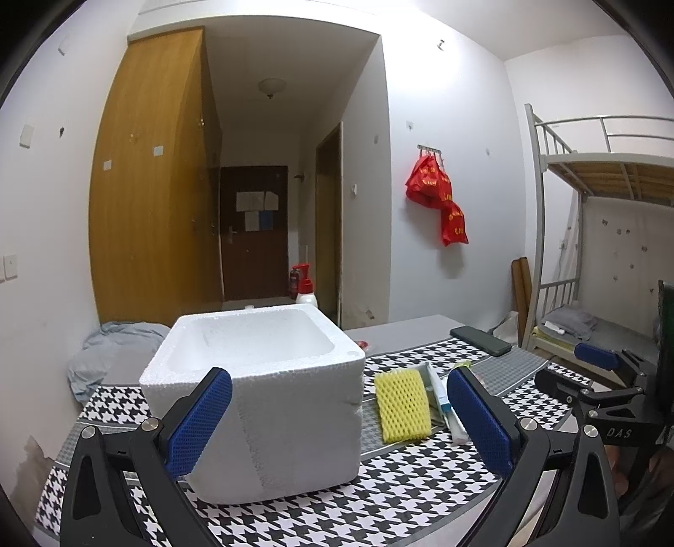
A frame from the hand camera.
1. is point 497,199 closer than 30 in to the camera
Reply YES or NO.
NO.
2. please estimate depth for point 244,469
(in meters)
Point 244,469 sits about 0.183 m away.
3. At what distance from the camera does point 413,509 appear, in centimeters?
18.4 cm.
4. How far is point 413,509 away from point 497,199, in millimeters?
I'd say 2253 mm.
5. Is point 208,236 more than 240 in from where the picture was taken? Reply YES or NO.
NO.
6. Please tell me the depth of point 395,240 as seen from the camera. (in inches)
Looks like 59.5 in.
